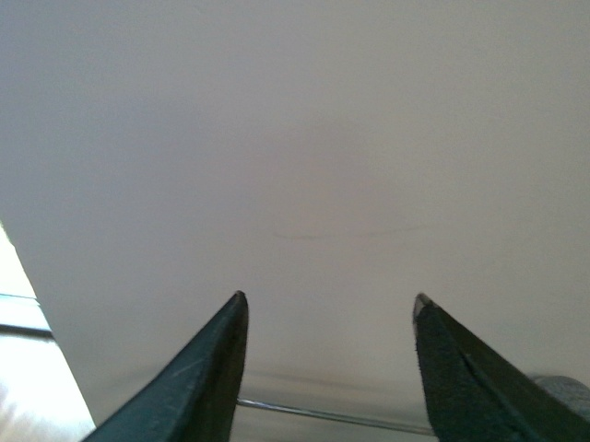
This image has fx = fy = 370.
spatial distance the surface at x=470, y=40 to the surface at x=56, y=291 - 436 mm.
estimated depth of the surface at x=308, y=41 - 236 mm.
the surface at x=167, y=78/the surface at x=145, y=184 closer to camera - The surface at x=167, y=78.
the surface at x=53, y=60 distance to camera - 250 mm.
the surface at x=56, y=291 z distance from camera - 385 mm.
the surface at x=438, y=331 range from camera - 82 mm.
